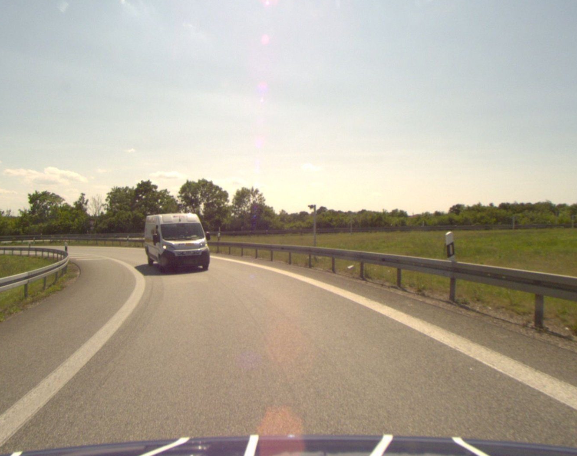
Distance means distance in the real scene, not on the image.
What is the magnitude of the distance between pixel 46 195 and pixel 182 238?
69.5 meters

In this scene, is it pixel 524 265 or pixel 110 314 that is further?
pixel 524 265

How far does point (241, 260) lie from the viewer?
1957 cm

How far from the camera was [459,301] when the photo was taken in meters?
8.53

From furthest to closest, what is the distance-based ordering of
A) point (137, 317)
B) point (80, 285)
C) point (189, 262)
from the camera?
point (189, 262) → point (80, 285) → point (137, 317)

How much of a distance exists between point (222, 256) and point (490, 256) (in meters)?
13.7

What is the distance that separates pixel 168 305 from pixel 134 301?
4.47 feet

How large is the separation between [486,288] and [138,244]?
40059mm

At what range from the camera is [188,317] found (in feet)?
25.3

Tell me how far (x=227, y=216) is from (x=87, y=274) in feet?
149

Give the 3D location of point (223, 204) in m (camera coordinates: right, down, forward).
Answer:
(-10.64, -3.68, 62.18)

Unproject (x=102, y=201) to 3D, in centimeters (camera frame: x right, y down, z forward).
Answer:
(-3504, -493, 7085)

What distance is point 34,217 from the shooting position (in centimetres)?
7319

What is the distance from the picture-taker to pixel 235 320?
24.0 ft

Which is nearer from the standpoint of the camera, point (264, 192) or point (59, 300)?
point (59, 300)

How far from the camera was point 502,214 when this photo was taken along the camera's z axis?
6371cm

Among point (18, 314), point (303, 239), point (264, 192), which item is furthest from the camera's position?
point (264, 192)

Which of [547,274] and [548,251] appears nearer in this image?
[547,274]

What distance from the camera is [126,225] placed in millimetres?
63023

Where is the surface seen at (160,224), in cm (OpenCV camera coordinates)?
(-553, -14, 1638)

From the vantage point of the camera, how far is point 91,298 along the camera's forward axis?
1069 centimetres

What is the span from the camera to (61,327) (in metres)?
7.31

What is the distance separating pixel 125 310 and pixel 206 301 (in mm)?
1911
